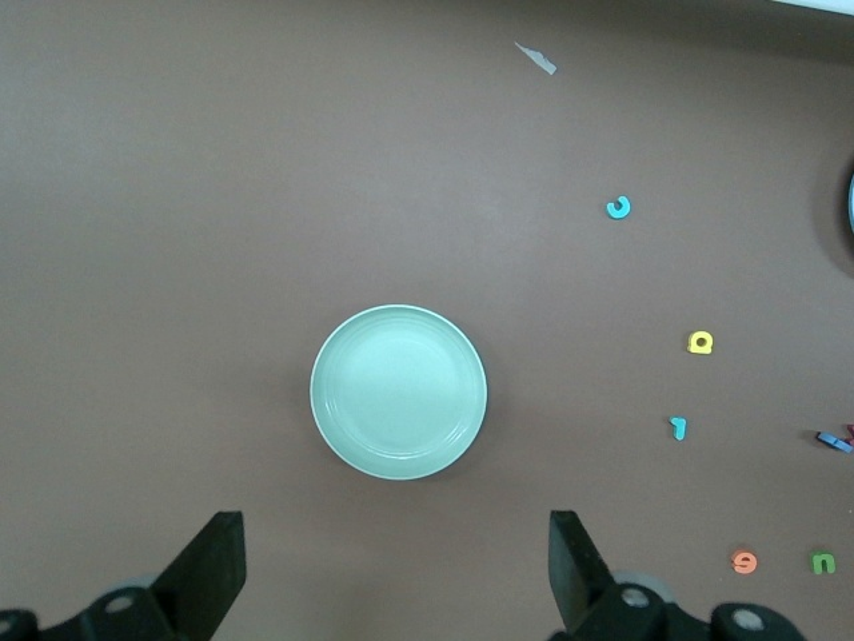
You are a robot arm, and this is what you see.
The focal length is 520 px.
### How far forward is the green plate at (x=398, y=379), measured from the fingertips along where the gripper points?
43.0 cm ahead.

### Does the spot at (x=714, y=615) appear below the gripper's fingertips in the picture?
Yes.

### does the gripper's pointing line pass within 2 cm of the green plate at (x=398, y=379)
No.

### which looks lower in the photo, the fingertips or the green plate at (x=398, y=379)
In the photo, the fingertips appear lower than the green plate at (x=398, y=379).

